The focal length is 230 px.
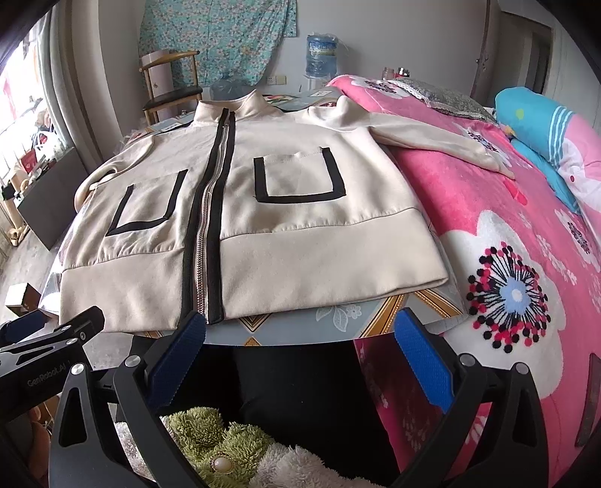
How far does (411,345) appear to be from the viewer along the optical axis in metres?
0.09

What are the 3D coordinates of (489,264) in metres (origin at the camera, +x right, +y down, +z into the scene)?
(0.205, 0.017, 0.184)

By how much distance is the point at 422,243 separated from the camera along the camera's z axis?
19.8 cm

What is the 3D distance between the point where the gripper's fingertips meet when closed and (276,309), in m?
0.06

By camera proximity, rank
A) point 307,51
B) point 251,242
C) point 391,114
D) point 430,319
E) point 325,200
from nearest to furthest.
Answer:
1. point 430,319
2. point 251,242
3. point 325,200
4. point 391,114
5. point 307,51

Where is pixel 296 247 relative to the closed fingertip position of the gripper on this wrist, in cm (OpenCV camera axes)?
(-0.2, -3.8, 8.0)

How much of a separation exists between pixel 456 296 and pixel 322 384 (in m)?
0.16

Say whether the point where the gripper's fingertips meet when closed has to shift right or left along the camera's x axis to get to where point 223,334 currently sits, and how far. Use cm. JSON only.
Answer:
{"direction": "left", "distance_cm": 6.4}

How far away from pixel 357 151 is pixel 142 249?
0.31 m

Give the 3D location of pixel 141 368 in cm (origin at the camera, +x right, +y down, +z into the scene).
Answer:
(-5.5, 4.2, 5.9)

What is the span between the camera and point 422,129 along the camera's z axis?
36.1 cm

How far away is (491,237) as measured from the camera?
0.19 metres

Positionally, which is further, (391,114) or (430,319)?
(391,114)

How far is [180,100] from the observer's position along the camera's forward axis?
1.11m

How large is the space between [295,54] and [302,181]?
198.6 cm

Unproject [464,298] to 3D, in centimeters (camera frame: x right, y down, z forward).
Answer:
(17.5, 5.3, 19.3)

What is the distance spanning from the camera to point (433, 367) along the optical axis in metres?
0.07

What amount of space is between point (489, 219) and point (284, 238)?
243mm

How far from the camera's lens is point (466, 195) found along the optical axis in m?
0.23

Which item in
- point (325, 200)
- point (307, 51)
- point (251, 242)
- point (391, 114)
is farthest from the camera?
point (307, 51)

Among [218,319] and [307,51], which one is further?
[307,51]

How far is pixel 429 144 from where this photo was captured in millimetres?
312

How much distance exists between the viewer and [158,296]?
184mm

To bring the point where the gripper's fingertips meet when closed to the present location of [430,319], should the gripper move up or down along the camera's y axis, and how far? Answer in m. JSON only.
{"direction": "down", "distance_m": 0.026}

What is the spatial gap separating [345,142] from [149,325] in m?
0.35

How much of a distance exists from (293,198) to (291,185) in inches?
0.90

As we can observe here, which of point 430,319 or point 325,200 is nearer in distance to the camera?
point 430,319
